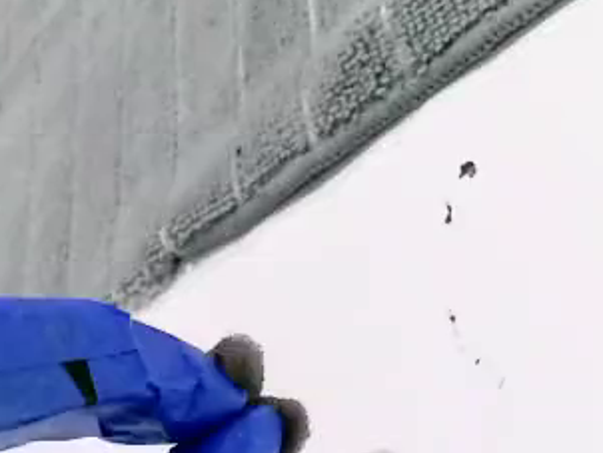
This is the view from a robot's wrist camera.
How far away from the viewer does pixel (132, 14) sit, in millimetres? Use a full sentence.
The estimated depth of pixel (132, 14) from the camera is 308 millimetres.
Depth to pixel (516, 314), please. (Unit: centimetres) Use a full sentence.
Seen from the camera, pixel (516, 314) lies at a depth of 15.3 centimetres.
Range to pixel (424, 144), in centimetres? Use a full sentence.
Pixel (424, 144) lies at roughly 18.6 centimetres from the camera.
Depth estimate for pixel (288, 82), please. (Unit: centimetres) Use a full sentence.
The distance from the camera to pixel (288, 82) is 22.1 centimetres.
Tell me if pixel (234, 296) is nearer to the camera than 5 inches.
No
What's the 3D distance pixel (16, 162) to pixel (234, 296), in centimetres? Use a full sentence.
Pixel (16, 162) and pixel (234, 296) are 16.1 centimetres apart.
